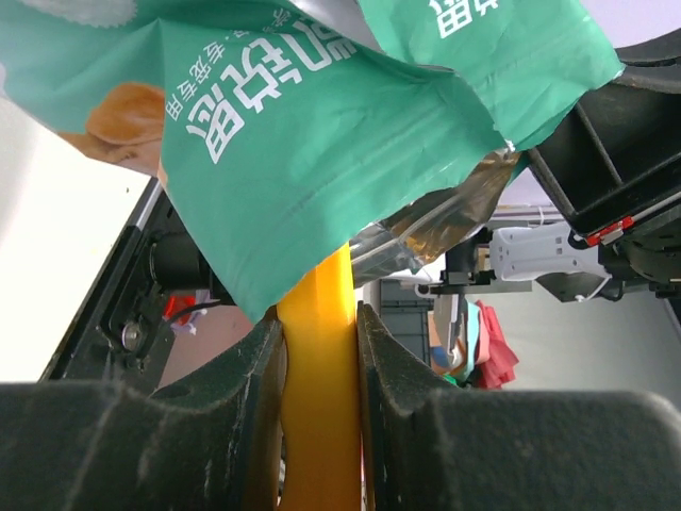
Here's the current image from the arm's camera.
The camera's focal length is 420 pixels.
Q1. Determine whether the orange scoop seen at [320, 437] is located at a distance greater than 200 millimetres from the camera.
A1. nope

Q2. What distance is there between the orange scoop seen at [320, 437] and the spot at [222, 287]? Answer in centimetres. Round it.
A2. The distance is about 31 centimetres.

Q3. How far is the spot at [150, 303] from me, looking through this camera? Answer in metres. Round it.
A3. 0.43 metres or so.

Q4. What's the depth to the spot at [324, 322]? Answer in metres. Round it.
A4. Looks like 0.12 metres.

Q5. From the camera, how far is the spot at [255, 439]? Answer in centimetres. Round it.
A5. About 8 centimetres from the camera.

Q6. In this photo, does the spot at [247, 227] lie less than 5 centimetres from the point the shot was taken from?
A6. nope

